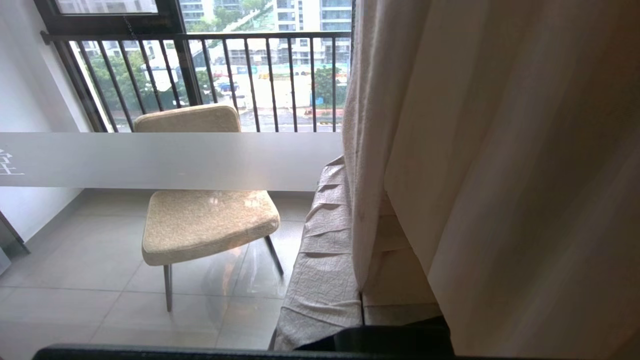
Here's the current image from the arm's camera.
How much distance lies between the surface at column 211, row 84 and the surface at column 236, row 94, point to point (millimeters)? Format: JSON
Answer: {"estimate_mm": 160}
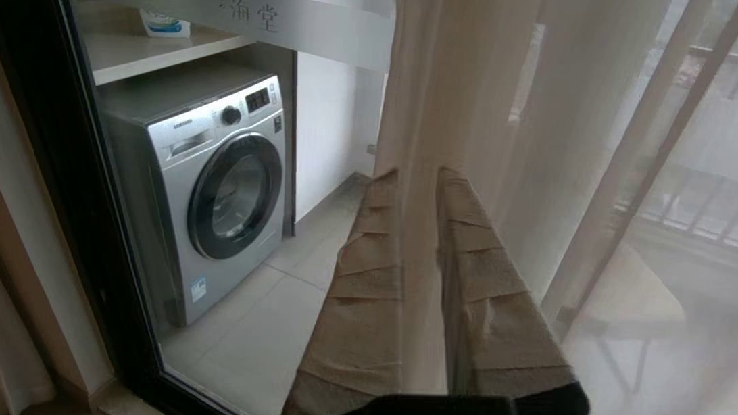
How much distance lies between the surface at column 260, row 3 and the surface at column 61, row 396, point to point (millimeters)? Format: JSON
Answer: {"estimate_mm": 1397}
